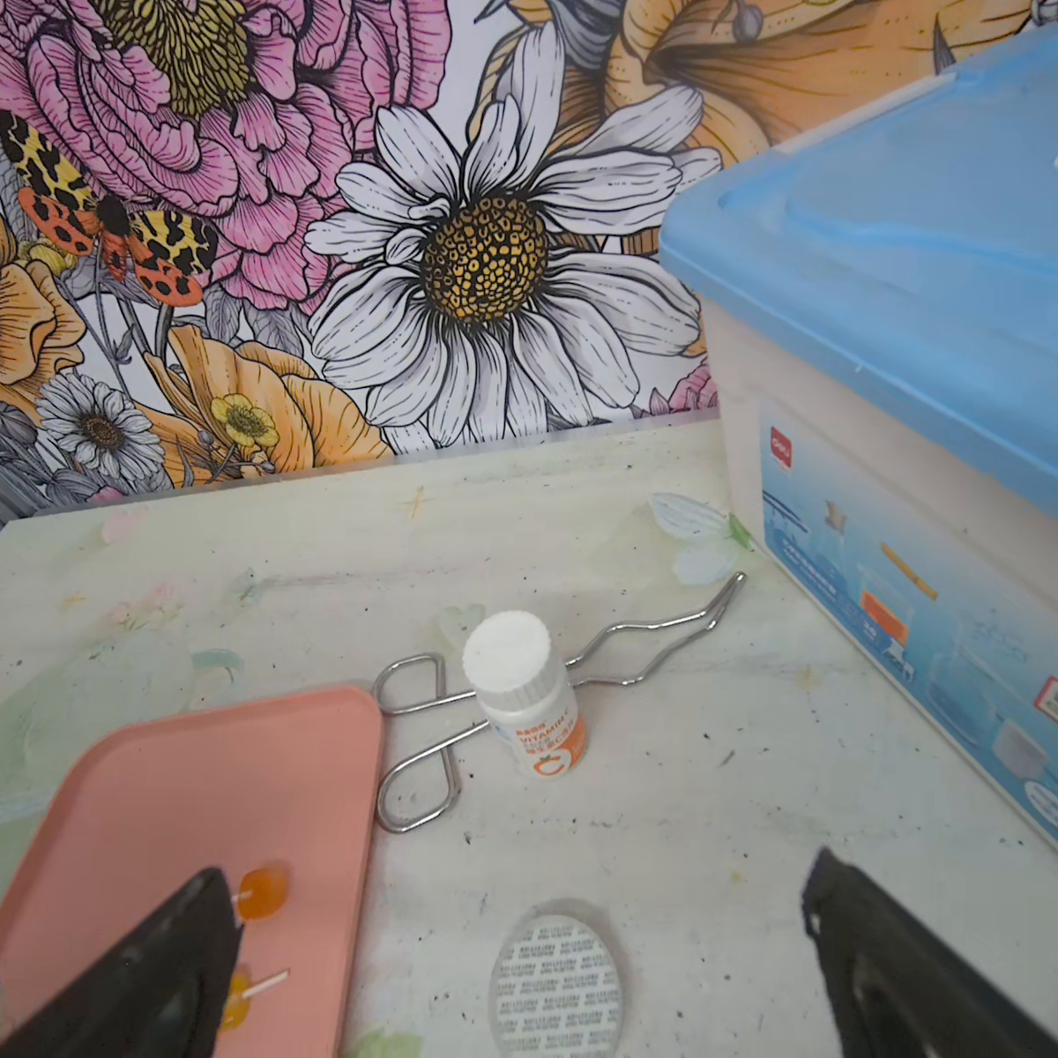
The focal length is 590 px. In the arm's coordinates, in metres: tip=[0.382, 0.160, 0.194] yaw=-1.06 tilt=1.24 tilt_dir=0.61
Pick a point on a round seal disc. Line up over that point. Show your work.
Round seal disc: at (556, 975)
Spot straight below the gripper: (664, 1051)
Gap right in the image ≈ -0.042 m
Gap up in the image ≈ 0.025 m
Image right, in the arm's axes = (cos(yaw), sin(yaw)) = (cos(-1.06), sin(-1.06)) = (0.489, -0.872)
Image up, in the arm's axes = (-sin(yaw), cos(yaw)) = (0.872, 0.489)
Move = gap right × image right + gap up × image up = -0.042 × (0.489, -0.872) + 0.025 × (0.872, 0.489) = (0.001, 0.049) m
Target = tip + move = (0.382, 0.160) + (0.001, 0.049) = (0.383, 0.209) m
Length of the move = √(0.001² + 0.049²) = 0.049 m
Already lined up (within 0.02 m)? 0.049 ≥ 0.02, so no
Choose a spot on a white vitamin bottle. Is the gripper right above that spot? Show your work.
White vitamin bottle: at (521, 697)
Spot straight below the gripper: (664, 1051)
Gap right in the image ≈ -0.038 m
Gap up in the image ≈ 0.106 m
Image right, in the arm's axes = (cos(yaw), sin(yaw)) = (cos(-1.06), sin(-1.06)) = (0.489, -0.872)
Image up, in the arm's axes = (-sin(yaw), cos(yaw)) = (0.872, 0.489)
Move = gap right × image right + gap up × image up = -0.038 × (0.489, -0.872) + 0.106 × (0.872, 0.489) = (0.074, 0.085) m
Target = tip + move = (0.382, 0.160) + (0.074, 0.085) = (0.456, 0.245) m
Length of the move = √(0.074² + 0.085²) = 0.113 m
Lined up (within 0.02 m)? 0.113 ≥ 0.02, so no
